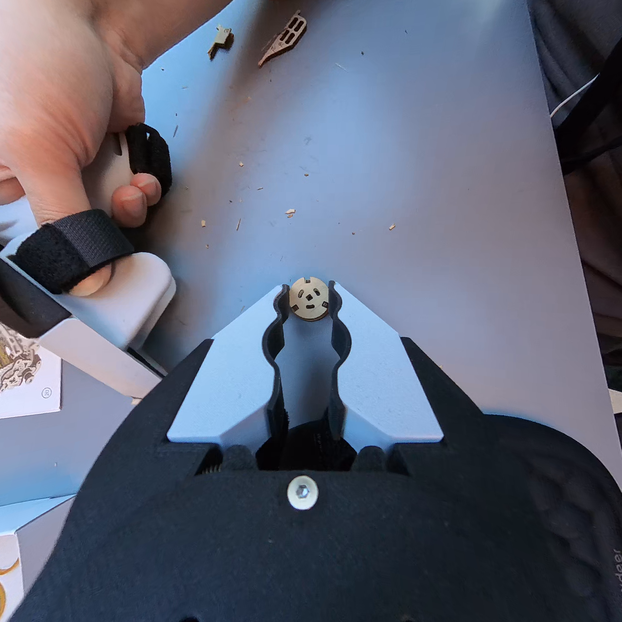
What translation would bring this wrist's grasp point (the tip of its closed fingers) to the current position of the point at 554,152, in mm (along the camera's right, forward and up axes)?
(151, 9, 84)

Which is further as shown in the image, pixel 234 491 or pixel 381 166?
pixel 381 166

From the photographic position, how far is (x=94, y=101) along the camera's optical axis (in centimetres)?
10.9

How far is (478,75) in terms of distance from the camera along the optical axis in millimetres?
173

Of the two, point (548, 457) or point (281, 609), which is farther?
point (548, 457)

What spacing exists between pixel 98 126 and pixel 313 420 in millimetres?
176

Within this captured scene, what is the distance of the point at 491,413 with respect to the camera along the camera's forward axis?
144 millimetres

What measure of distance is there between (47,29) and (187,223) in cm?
9.2

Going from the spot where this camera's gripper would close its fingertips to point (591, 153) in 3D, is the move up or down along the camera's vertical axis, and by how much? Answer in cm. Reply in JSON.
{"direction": "up", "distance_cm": 7.7}

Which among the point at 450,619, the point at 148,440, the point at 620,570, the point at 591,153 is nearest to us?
the point at 450,619

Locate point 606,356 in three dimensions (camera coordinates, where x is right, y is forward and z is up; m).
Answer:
(0.425, 0.375, -0.065)

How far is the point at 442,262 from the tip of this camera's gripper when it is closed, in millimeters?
82

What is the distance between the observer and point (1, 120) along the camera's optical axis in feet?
0.305

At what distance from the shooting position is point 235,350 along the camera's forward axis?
90 millimetres

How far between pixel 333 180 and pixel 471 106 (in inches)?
4.01

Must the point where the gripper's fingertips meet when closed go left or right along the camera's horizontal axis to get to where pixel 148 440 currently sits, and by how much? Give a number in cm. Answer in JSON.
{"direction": "left", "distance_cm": 3.9}

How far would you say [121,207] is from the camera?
13.8 centimetres

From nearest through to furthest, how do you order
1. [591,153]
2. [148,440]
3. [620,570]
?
[148,440], [620,570], [591,153]

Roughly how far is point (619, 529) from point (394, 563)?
15.6 centimetres

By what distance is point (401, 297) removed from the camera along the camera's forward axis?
15.7 centimetres

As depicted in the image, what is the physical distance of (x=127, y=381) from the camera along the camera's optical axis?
122 mm

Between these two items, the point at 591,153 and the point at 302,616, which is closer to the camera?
the point at 302,616

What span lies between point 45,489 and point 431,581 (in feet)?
0.739

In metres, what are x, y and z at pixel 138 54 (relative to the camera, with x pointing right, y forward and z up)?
(-0.084, 0.127, 0.124)

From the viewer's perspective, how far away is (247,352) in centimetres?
8.9

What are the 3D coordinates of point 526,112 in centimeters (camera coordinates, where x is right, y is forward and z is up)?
(13.7, 16.6, 12.7)

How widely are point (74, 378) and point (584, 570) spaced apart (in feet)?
0.934
